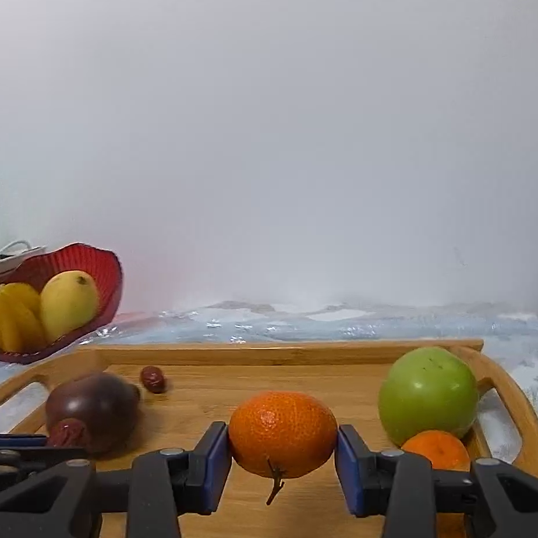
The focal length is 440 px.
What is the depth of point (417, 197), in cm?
60.8
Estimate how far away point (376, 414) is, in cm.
28.1
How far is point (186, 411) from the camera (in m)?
0.307
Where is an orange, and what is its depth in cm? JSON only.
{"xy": [283, 435], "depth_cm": 12.8}
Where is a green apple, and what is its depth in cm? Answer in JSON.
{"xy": [428, 388], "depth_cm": 21.7}
